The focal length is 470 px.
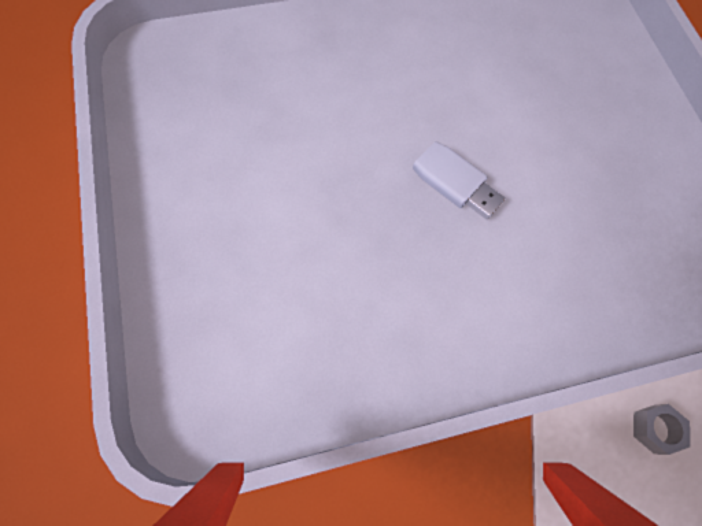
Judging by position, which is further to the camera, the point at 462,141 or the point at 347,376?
the point at 462,141

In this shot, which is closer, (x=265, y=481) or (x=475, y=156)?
(x=265, y=481)

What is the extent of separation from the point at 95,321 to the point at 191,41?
0.148 meters

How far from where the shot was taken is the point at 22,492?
0.167m

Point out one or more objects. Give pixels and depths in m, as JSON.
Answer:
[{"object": "nut", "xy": [672, 425], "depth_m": 0.179}, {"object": "plug", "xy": [457, 180], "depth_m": 0.205}, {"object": "tray", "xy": [347, 259], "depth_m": 0.198}]

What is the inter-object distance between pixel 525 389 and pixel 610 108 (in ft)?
0.484

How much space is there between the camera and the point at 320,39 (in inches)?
9.41

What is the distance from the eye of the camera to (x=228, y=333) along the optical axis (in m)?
0.185

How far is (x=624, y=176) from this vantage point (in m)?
0.218

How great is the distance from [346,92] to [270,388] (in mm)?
143

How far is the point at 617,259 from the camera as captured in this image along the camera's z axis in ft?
0.666

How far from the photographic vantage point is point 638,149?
0.223 metres

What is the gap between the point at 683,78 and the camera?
0.235 m

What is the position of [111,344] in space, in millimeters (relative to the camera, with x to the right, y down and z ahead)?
(-87, 30, 171)

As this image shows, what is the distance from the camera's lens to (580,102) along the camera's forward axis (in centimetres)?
23.2

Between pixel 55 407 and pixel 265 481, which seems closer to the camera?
pixel 265 481

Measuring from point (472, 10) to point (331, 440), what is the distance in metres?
0.227

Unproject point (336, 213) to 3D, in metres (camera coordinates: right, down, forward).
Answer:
(-0.006, -0.022, 0.205)
